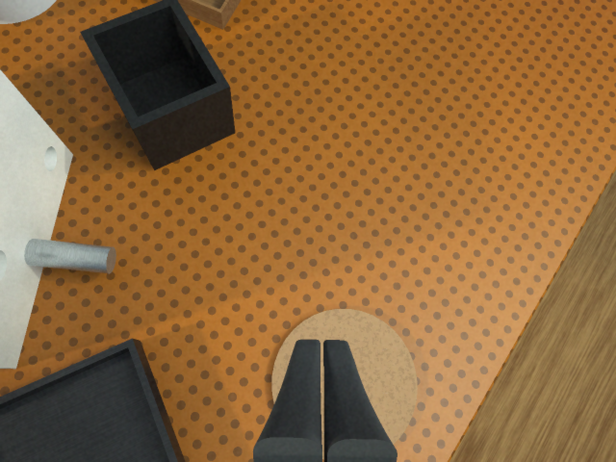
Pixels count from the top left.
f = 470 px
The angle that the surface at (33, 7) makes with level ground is 87 deg.
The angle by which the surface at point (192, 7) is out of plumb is 0 deg.
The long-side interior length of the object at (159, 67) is 6.0cm.
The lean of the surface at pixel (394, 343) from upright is 90 deg.
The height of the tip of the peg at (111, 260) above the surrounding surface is 4.5cm.
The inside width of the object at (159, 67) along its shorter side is 4.9cm.
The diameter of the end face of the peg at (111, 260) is 1.6cm.
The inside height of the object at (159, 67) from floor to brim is 4.9cm.
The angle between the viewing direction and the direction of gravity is 18 deg.
